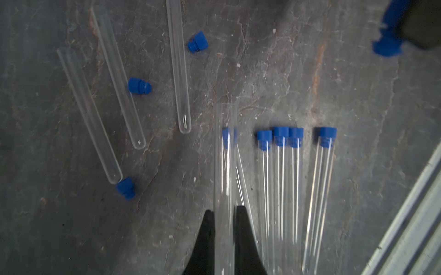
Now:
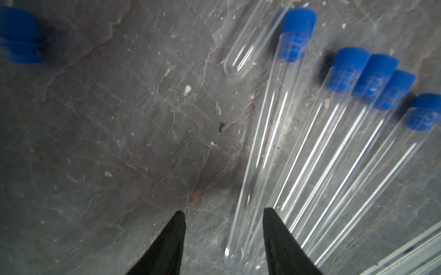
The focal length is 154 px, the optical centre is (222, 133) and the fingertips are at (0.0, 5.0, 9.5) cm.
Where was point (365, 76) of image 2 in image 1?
[276, 138]
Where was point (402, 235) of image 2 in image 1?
[382, 216]
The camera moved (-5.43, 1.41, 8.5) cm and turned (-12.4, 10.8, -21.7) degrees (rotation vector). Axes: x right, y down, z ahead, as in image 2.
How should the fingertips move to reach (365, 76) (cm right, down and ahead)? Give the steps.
In image 1: (276, 138)
Lens distortion: small
Corrected for the turn = (276, 138) rotated by (12.4, -10.8, 21.7) degrees = (247, 119)
Shift in x = 247 − 365 = -118 px
Pixels from centre = 247 − 222 = 25 px
Depth = (focal length × move right − pixels from centre × move ahead) ÷ shift = (154 × (-5.43) − 25 × 8.5) ÷ (-118) = (-836.22 − 212.5) ÷ (-118) = -1048.72 ÷ (-118) = 8.9 cm
Right of the camera ≈ 8.3 cm
Down from the camera ≈ -3.1 cm
From the fingertips = (right, down, depth) − fingertips = (8.3, -3.1, 8.9) − (0.0, 5.0, 9.5) = (8.3, -8.1, -0.6) cm
If I closed now, would that point be between the fingertips? no
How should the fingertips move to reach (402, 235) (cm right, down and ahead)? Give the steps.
In image 1: (382, 216)
Lens distortion: small
Corrected for the turn = (382, 216) rotated by (12.4, -10.8, 21.7) degrees = (294, 205)
Shift in x = 294 − 402 = -108 px
Pixels from centre = 294 − 222 = 72 px
Depth = (focal length × move right − pixels from centre × move ahead) ÷ shift = (154 × (-5.43) − 72 × 8.5) ÷ (-108) = (-836.22 − 612) ÷ (-108) = -1448.22 ÷ (-108) = 13.4 cm
Right of the camera ≈ 15.6 cm
Down from the camera ≈ 8.3 cm
From the fingertips = (right, down, depth) − fingertips = (15.6, 8.3, 13.4) − (0.0, 5.0, 9.5) = (15.6, 3.3, 3.9) cm
If I closed now, would that point be between the fingertips? no
